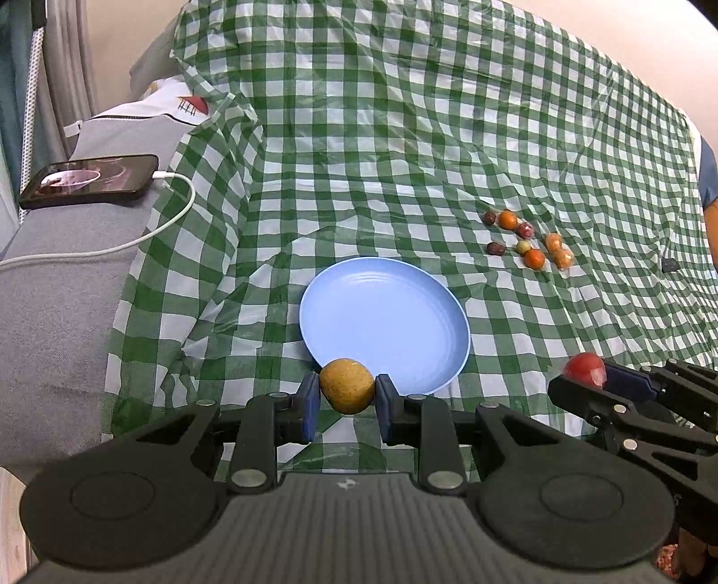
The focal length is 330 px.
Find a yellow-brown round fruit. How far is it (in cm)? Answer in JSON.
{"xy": [345, 380], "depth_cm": 13.7}
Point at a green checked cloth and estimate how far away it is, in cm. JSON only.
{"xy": [362, 126], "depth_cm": 59.6}
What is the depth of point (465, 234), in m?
0.540
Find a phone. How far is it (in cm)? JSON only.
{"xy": [111, 179], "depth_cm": 25.2}
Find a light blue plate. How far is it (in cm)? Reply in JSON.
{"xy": [380, 313], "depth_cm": 40.5}
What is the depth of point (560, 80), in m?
0.560
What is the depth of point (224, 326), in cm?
35.7
